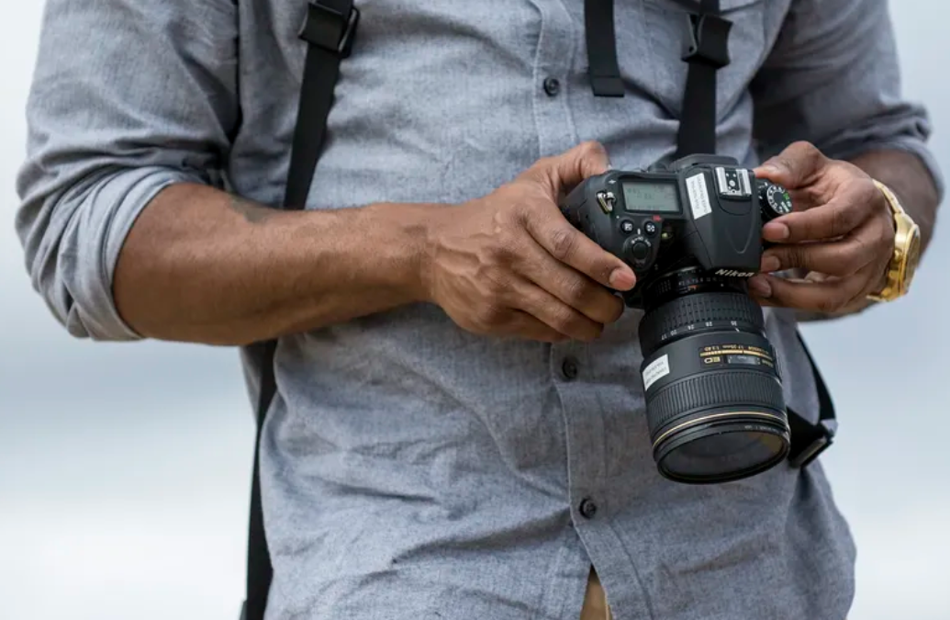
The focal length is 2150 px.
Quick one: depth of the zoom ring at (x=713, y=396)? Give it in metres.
The camera is 1.3 metres from the zoom ring at (x=713, y=396).
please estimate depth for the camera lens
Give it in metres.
1.3 metres or so.
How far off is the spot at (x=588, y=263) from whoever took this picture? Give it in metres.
Close to 1.3 metres.
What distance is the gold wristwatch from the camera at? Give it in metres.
Roughly 1.4 metres from the viewpoint.
